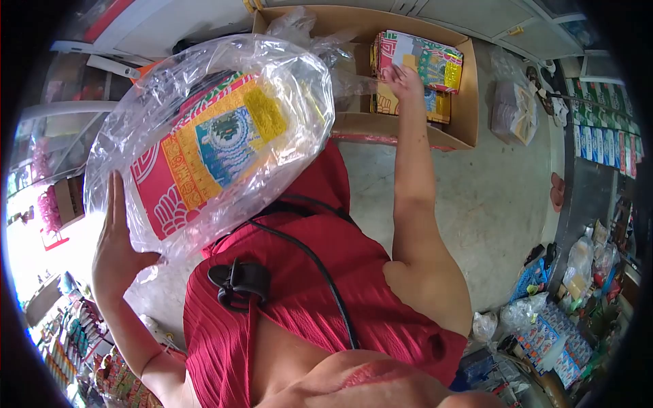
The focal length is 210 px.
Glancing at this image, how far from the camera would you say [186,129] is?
0.821 feet

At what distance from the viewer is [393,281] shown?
20.2 centimetres

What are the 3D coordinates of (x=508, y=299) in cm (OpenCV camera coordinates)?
(142.3, 71.1, 108.8)

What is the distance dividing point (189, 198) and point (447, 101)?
0.84 metres

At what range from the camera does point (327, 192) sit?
44.0 cm

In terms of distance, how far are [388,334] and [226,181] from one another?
27.8 centimetres

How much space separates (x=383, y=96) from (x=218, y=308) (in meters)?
0.72

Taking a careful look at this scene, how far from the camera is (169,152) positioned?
0.25 m

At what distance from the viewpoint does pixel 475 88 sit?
475 millimetres

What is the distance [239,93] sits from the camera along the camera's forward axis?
0.793 ft

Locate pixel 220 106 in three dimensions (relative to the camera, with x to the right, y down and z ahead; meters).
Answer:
(-0.156, -0.148, 0.245)

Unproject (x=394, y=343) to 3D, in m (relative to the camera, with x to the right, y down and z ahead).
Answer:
(0.050, 0.101, 0.131)

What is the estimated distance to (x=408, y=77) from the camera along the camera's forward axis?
1.206 feet

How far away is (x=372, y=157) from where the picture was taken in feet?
2.47

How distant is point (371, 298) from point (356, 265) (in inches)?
1.56

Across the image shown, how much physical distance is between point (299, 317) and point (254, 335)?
0.148ft

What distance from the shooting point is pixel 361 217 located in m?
0.87

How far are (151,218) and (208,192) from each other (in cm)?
11.7
